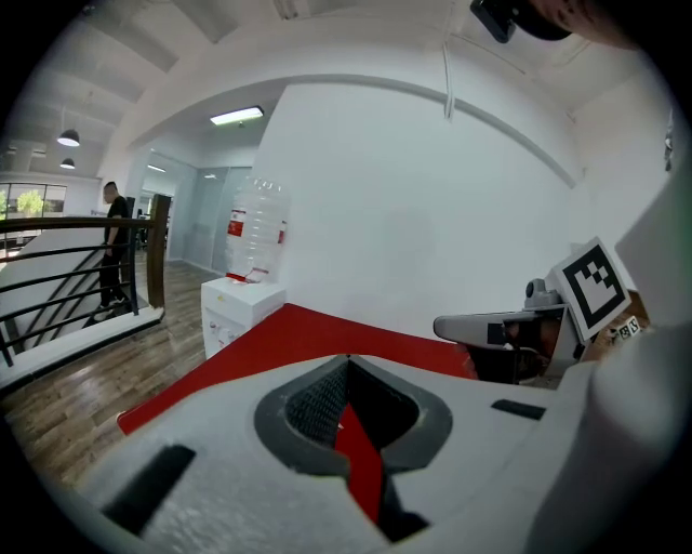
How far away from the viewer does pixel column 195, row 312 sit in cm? 161.6 cm
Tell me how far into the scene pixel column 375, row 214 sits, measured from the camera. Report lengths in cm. 74.5 cm
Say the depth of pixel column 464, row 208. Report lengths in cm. 69.0 cm
